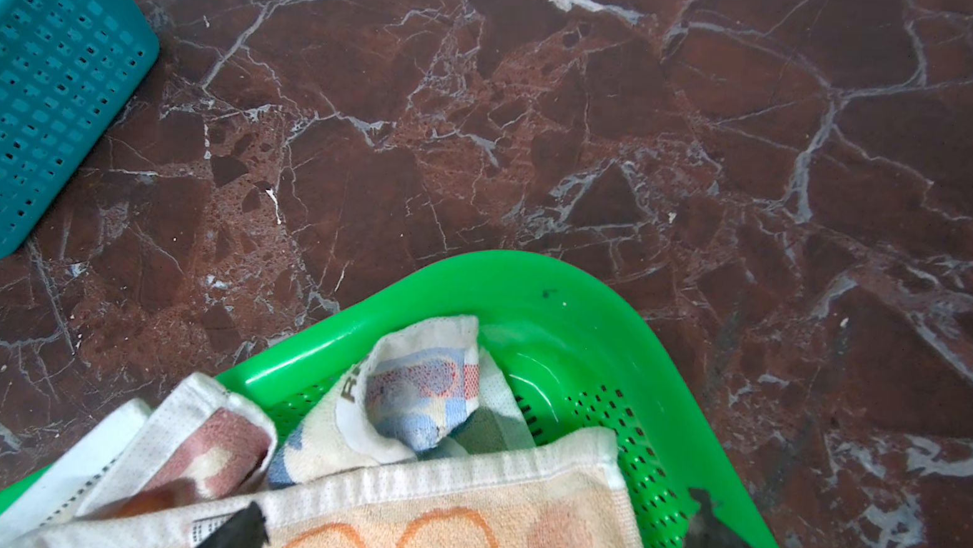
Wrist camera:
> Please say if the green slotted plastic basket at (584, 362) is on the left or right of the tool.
right
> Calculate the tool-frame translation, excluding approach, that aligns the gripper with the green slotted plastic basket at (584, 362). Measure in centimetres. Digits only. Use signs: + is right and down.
[5.2, 2.0]
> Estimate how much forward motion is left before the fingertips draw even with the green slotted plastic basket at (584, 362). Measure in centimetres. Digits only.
8.6
